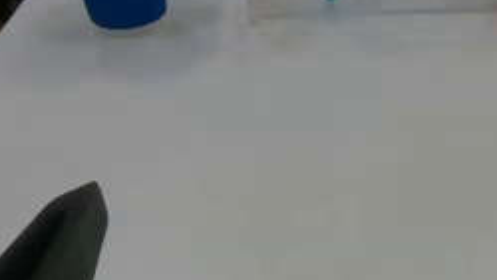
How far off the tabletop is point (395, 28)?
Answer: About 0.000 m.
